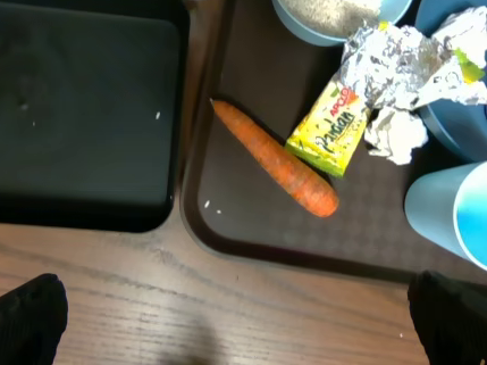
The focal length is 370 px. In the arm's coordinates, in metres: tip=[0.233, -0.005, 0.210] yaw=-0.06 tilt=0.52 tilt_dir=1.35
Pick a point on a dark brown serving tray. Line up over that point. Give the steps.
Dark brown serving tray: pixel (244, 217)
Where the gripper would land: (210, 216)
Error right in the image ≈ 0.029 m
Error up in the image ≈ 0.000 m
Image right, in the arm's axes = (cos(yaw), sin(yaw)) = (cos(-0.06), sin(-0.06)) = (0.998, -0.060)
Image up, in the arm's axes = (-sin(yaw), cos(yaw)) = (0.060, 0.998)
Move = error right × image right + error up × image up = 0.029 × (0.998, -0.060) + 0.000 × (0.060, 0.998) = (0.029, -0.002) m
Target = tip + move = (0.233, -0.005) + (0.029, -0.002) = (0.262, -0.007) m
Distance to move = √(0.029² + (-0.002)²) = 0.029 m
Lined up before the move (within 0.02 m)? 0.029 ≥ 0.02, so no
